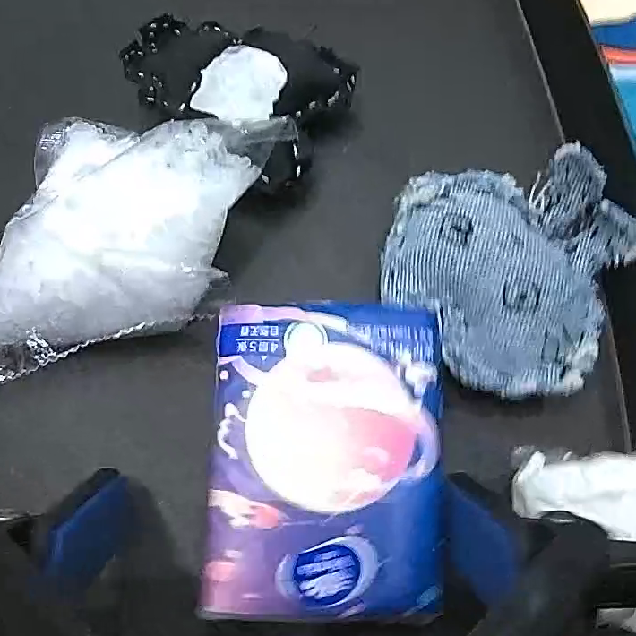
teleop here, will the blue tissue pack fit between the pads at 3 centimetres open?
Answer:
no
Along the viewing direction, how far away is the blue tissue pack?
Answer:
11.8 centimetres
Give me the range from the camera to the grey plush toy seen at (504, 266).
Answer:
14.9 centimetres
